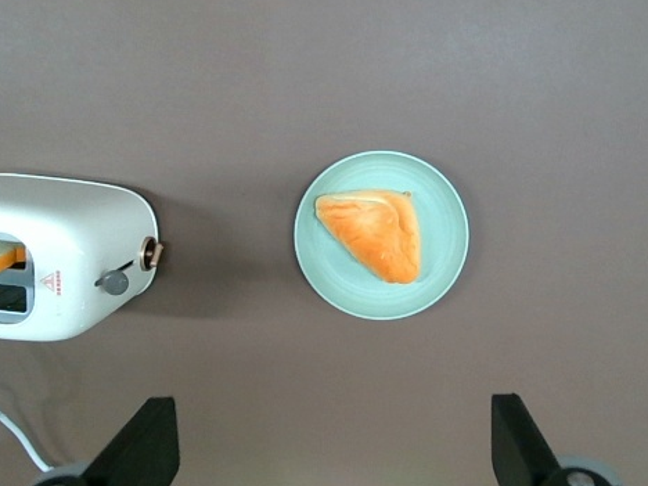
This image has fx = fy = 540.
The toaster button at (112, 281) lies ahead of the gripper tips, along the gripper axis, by 340 mm.
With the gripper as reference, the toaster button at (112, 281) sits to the left.
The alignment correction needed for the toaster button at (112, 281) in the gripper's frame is 238 mm left and 61 mm down.
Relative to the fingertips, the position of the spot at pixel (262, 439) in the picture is lower.
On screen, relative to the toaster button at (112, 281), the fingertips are lower.
